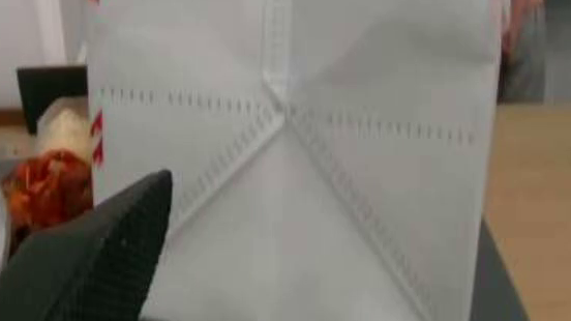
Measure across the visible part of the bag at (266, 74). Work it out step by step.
True span ≈ 18.6 cm
Endpoints: (87, 69), (494, 82)
Apparent span = sqrt((494 - 87)^2 + (82 - 69)^2) = 407 px
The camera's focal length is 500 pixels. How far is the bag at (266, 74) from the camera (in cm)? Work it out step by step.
Distance = focal length * true span / apparent span = 500 * 18.6 / 407 = 22.9 cm
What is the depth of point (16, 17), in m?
0.794
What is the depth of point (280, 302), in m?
0.244
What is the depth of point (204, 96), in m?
0.231
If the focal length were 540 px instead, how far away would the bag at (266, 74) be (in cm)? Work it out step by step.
Distance = focal length * true span / apparent span = 540 * 18.6 / 407 = 24.7 cm
